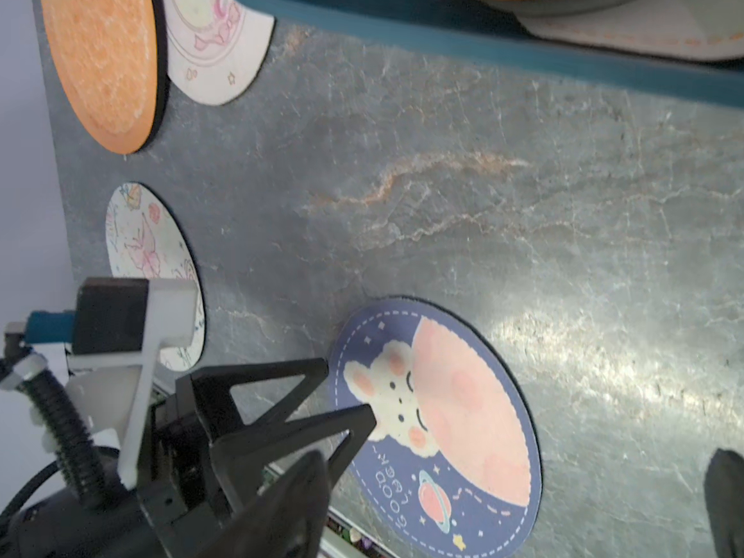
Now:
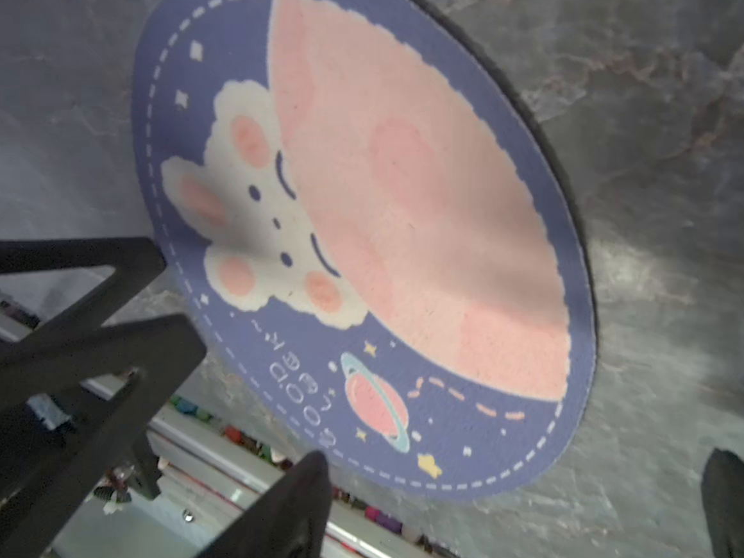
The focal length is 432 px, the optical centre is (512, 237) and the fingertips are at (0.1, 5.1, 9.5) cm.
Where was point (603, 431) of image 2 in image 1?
[546, 525]
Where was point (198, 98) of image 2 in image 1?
[376, 342]
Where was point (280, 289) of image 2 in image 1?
[393, 432]
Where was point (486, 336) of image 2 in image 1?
[493, 470]
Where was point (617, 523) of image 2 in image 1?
out of view
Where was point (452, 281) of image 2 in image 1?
[480, 441]
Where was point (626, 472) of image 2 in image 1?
[558, 549]
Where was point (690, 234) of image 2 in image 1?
[574, 436]
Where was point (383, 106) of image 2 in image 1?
[459, 366]
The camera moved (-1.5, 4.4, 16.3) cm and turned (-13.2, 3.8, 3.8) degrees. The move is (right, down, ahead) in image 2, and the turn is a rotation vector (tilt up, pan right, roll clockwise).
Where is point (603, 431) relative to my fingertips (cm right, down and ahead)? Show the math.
Same point in image 1: (546, 525)
Lens distortion: small
Corrected for the turn = (546, 525) rotated by (13.2, -3.8, -3.8) degrees = (529, 396)
Disparity in x = 529 - 603 = -74 px
Pixels from centre = 529 - 512 = 17 px
Depth = (focal length · move right - pixels from centre · move ahead) / disparity = (432 · (-1.5) - 17 · 16.3) / (-74) = (-648 - 277.1) / (-74) = -925.1 / (-74) = 12.5 cm
Right of the camera ≈ 2.7 cm
Down from the camera ≈ 5.2 cm
Offset = (right, down, depth) - fingertips = (2.7, 5.2, 12.5) - (0.1, 5.1, 9.5) = (2.6, 0.1, 3.0) cm
Would the fingertips close on that exact spot? no
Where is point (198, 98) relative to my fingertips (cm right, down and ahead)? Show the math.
Same point in image 1: (376, 342)
Lens distortion: small
Corrected for the turn = (376, 342) rotated by (13.2, -3.8, -3.8) degrees = (352, 251)
Disparity in x = 352 - 198 = 154 px
Pixels from centre = 352 - 512 = -160 px
Depth = (focal length · move right - pixels from centre · move ahead) / disparity = (432 · (-1.5) - (-160) · 16.3) / 154 = (-648 - (-2608)) / 154 = 1960 / 154 = 12.7 cm
Right of the camera ≈ -9.3 cm
Down from the camera ≈ -3.8 cm
Offset = (right, down, depth) - fingertips = (-9.3, -3.8, 12.7) - (0.1, 5.1, 9.5) = (-9.4, -8.9, 3.2) cm
Would the fingertips close on that exact spot? no
